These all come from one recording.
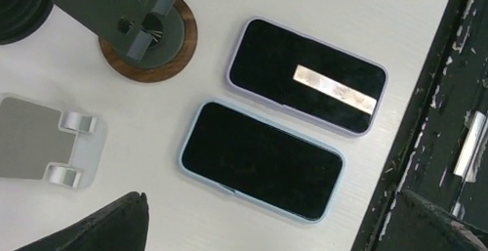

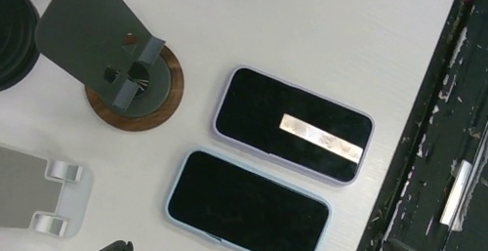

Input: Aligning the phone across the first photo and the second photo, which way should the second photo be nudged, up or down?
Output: up
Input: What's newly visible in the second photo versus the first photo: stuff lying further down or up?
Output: up
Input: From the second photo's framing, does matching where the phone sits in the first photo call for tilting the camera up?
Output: no
